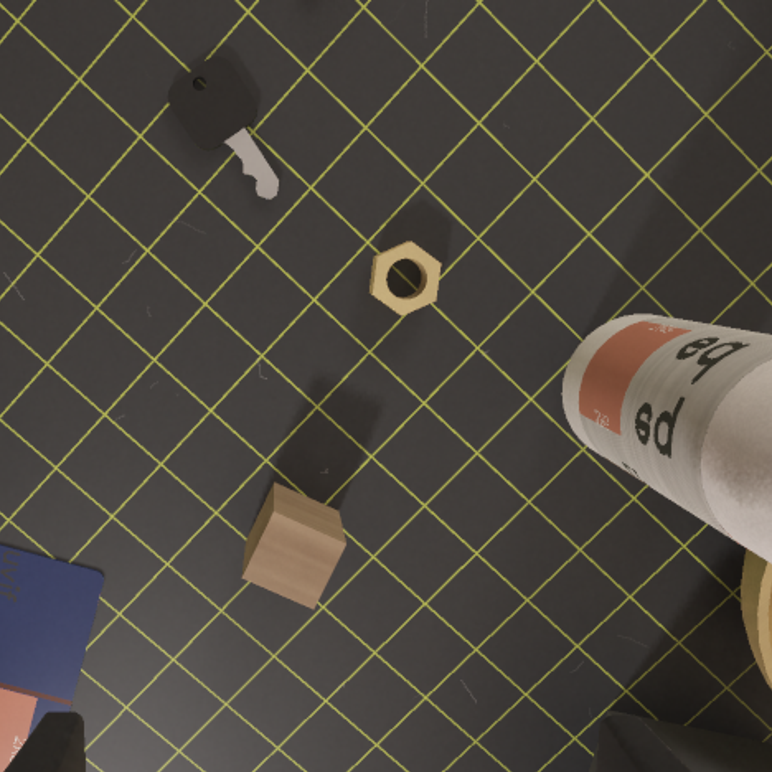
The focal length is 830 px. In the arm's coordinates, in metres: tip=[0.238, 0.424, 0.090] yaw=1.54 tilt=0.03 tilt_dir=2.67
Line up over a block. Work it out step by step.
Block: at (294, 546)
Spot straight below the gripper: (317, 562)
Error right in the picture ≈ -0.006 m
Error up in the picture ≈ 0.005 m
Picture right, in the arm's axes = (cos(yaw), sin(yaw)) = (cos(1.54), sin(1.54)) = (0.031, 1.000)
Picture up, in the arm's axes = (-sin(yaw), cos(yaw)) = (-1.000, 0.031)
Move = error right × picture right + error up × picture up = -0.006 × (0.031, 1.000) + 0.005 × (-1.000, 0.031) = (-0.005, -0.006) m
Target = tip + move = (0.238, 0.424) + (-0.005, -0.006) = (0.233, 0.418) m
Length of the move = √((-0.005)² + (-0.006)²) = 0.008 m
Lined up already (within 0.02 m)? 0.008 < 0.02, so yes
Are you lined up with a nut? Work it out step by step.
Nut: at (424, 289)
Spot straight below the gripper: (317, 562)
Error right in the picture ≈ 0.033 m
Error up in the picture ≈ 0.079 m
Picture right, in the arm's axes = (cos(yaw), sin(yaw)) = (cos(1.54), sin(1.54)) = (0.031, 1.000)
Picture up, in the arm's axes = (-sin(yaw), cos(yaw)) = (-1.000, 0.031)
Move = error right × picture right + error up × picture up = 0.033 × (0.031, 1.000) + 0.079 × (-1.000, 0.031) = (-0.078, 0.035) m
Target = tip + move = (0.238, 0.424) + (-0.078, 0.035) = (0.160, 0.459) m
Length of the move = √((-0.078)² + 0.035²) = 0.085 m
Lined up (within 0.02 m)? 0.085 ≥ 0.02, so no
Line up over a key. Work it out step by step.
Key: at (221, 117)
Spot straight below the gripper: (317, 562)
Error right in the picture ≈ -0.028 m
Error up in the picture ≈ 0.129 m
Picture right, in the arm's axes = (cos(yaw), sin(yaw)) = (cos(1.54), sin(1.54)) = (0.031, 1.000)
Picture up, in the arm's axes = (-sin(yaw), cos(yaw)) = (-1.000, 0.031)
Move = error right × picture right + error up × picture up = -0.028 × (0.031, 1.000) + 0.129 × (-1.000, 0.031) = (-0.130, -0.024) m
Target = tip + move = (0.238, 0.424) + (-0.130, -0.024) = (0.108, 0.400) m
Length of the move = √((-0.130)² + (-0.024)²) = 0.132 m
Lined up already (within 0.02 m)? 0.132 ≥ 0.02, so no
